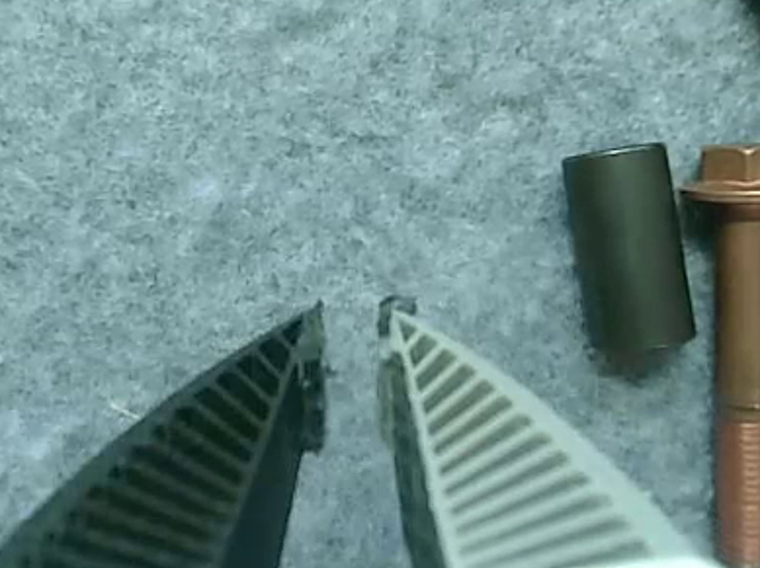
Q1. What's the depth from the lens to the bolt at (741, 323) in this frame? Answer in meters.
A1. 0.150 meters

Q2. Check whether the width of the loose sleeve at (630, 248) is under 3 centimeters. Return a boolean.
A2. True

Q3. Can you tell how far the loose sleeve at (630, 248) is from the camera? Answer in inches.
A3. 5.8 inches

